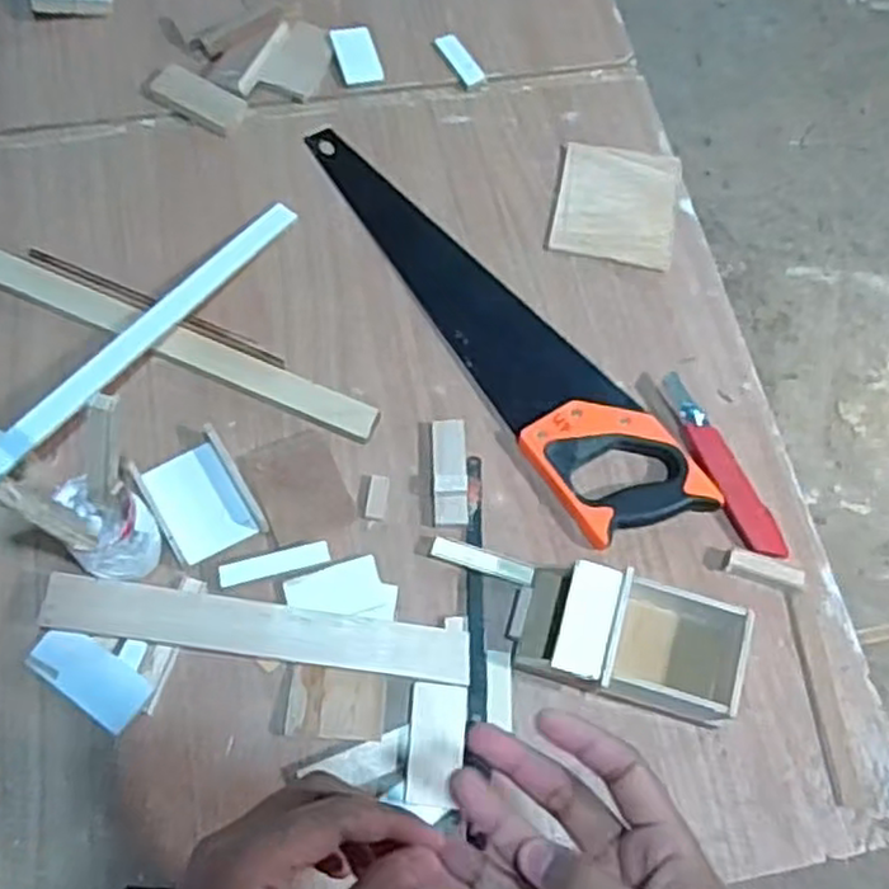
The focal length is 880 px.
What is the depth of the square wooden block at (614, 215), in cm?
87.6
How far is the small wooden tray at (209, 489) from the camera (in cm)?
73.2
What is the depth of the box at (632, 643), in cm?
67.1
